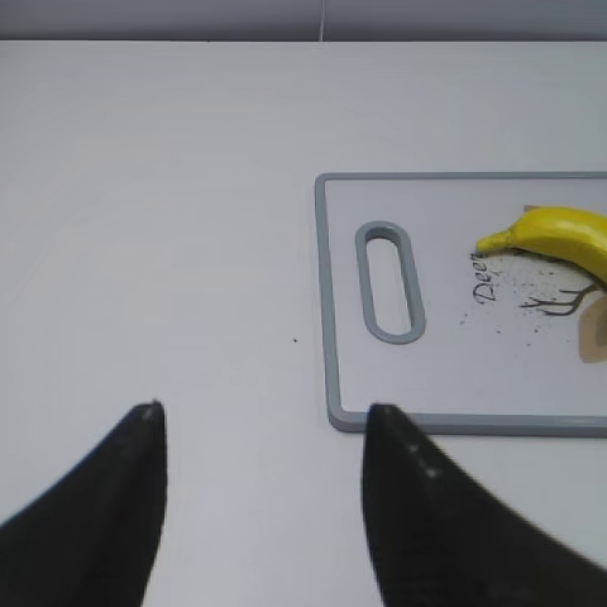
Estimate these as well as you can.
Operator: how far ahead of the gripper tips is the banana along its axis
In inches, please. Format: JSON
Robot: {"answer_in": 11.9}
Operator: Would a move to the left bring the gripper in line with the banana? Format: JSON
Robot: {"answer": false}
